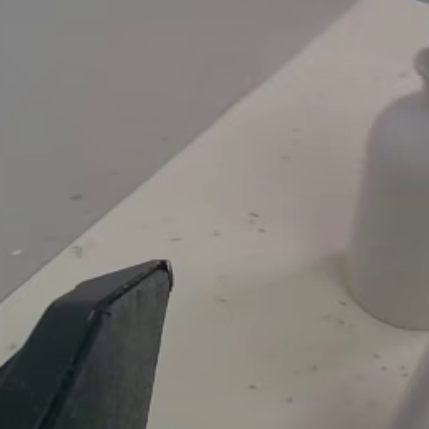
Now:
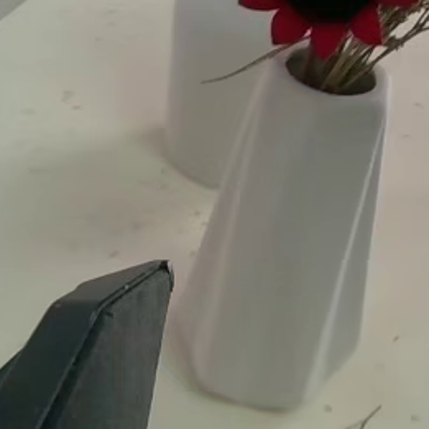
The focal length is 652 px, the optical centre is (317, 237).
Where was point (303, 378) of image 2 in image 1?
out of view
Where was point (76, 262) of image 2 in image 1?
[254, 405]
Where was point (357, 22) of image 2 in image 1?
moved
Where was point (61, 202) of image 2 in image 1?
[243, 336]
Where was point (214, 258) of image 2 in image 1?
out of view
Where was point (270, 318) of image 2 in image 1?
out of view
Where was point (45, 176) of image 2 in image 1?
[228, 306]
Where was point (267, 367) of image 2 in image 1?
out of view
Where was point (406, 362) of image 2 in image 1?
out of view
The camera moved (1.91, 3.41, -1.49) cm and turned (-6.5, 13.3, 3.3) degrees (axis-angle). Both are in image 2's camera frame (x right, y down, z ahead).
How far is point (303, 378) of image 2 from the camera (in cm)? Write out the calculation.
Same point in image 1: out of view, so can't triangulate
Depth by eye ≈ 25.0 cm
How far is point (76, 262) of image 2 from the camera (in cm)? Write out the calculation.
Same point in image 1: (254, 405)
Lens distortion: small
Without the rotation = (254, 405) rotated by (6.5, -13.3, -3.3) degrees = (106, 342)
Parallax in y = 342 - 262 = 80 px
Pixels from centre = 342 - 237 = 105 px
Depth = (focal length · move down - pixels from centre · move ahead) / parallax = (652 · 3.41 - 105 · (-1.49)) / 80 = (2223.32 - (-156.45)) / 80 = 2379.77 / 80 = 29.7 cm
